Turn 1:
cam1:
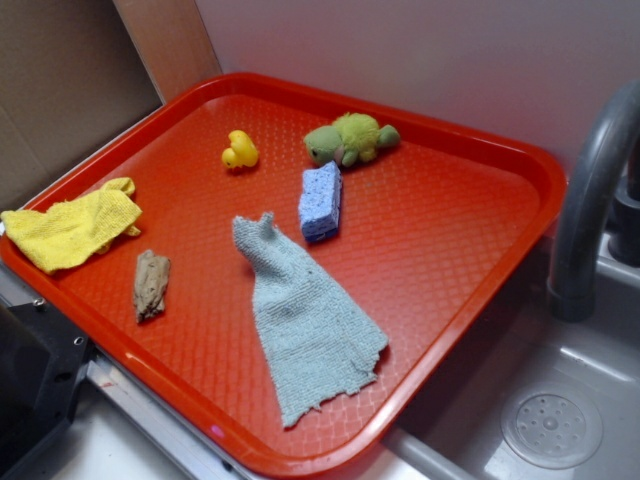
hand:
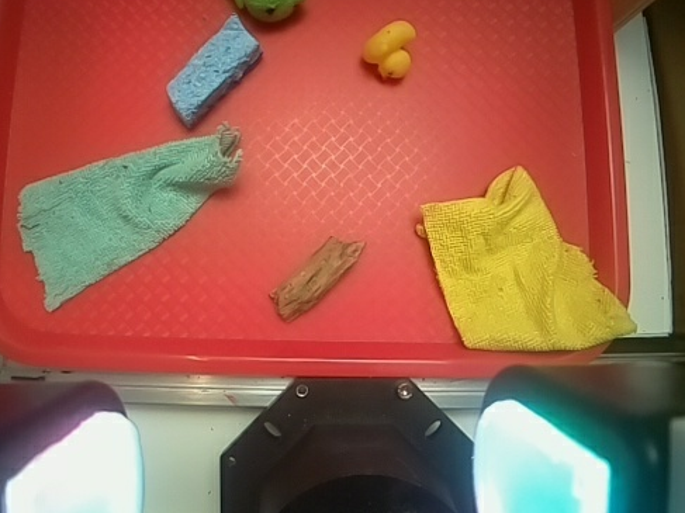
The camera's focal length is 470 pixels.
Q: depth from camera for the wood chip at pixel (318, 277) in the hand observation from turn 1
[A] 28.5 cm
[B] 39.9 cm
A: A
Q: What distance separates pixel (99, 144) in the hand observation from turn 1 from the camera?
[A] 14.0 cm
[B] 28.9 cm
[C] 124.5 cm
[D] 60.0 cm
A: B
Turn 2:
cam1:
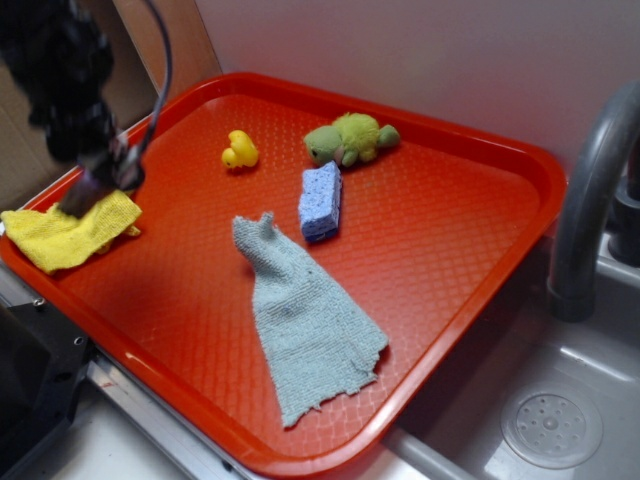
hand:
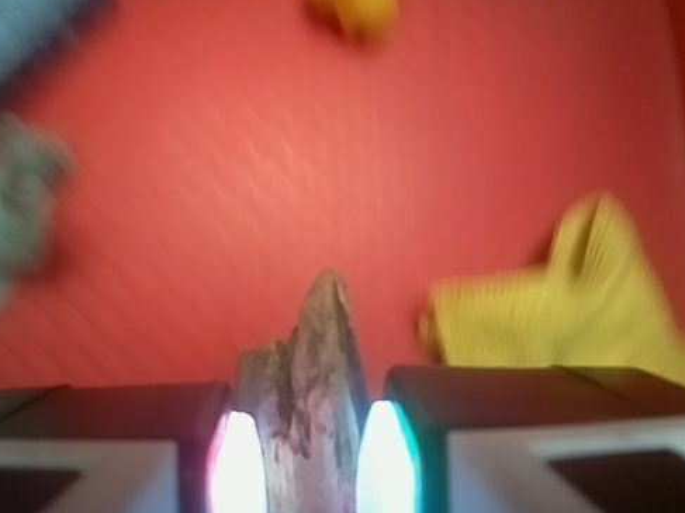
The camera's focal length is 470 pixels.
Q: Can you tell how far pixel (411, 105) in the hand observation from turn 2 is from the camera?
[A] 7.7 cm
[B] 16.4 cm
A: B
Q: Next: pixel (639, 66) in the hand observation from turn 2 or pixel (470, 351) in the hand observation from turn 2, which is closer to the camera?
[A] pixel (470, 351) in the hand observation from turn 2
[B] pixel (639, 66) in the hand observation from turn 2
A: A
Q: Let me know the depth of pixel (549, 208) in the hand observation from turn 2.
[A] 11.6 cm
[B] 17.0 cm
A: B
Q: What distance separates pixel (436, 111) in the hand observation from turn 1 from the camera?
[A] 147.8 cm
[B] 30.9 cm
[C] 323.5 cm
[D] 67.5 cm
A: B
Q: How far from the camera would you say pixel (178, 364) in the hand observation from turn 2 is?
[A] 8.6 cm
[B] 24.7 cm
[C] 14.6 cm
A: C
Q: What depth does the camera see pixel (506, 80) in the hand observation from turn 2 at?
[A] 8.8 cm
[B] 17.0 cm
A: B
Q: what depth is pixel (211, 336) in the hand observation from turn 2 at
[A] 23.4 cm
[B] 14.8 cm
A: B
